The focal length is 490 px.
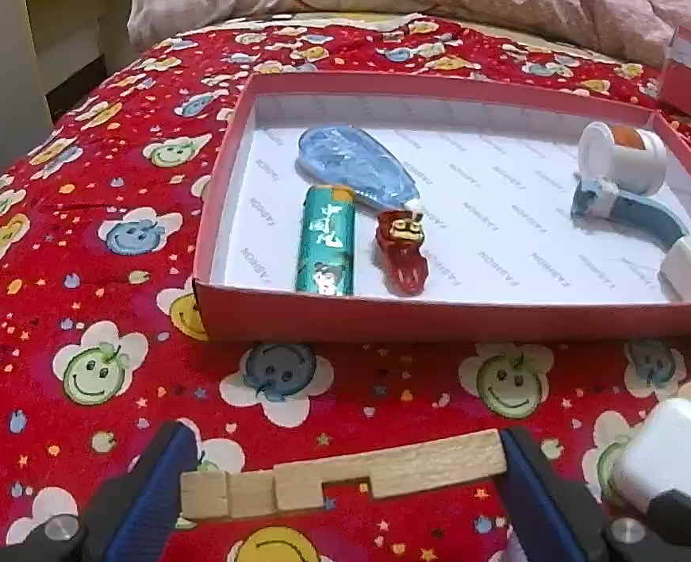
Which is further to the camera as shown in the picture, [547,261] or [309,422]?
[547,261]

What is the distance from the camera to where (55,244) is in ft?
0.697

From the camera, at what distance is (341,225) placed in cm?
21.1

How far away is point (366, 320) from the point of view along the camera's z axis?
16.8cm

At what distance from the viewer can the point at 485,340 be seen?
18.3 cm

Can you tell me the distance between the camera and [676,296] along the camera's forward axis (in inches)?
8.21

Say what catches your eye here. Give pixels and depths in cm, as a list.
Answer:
- green lighter (326, 248): 20.1 cm
- case (689, 465): 12.2 cm
- red toy (401, 252): 20.6 cm
- notched wooden bar (341, 478): 10.3 cm
- red box tray (481, 319): 16.7 cm

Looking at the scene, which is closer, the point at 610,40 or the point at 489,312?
the point at 489,312

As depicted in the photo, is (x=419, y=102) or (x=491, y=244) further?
(x=419, y=102)

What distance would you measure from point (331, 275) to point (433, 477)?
0.104m

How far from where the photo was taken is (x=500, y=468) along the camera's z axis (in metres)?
0.101

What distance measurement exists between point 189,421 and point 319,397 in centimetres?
4.8

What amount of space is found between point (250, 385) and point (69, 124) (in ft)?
1.033

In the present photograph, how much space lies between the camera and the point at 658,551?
0.061m

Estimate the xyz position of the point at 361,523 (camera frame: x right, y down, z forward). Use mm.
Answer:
(5, 77, 141)

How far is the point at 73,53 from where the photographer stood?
5.246 feet

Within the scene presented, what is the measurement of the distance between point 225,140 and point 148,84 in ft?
0.749

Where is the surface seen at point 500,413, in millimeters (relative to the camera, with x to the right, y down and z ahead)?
(57, 48, 166)
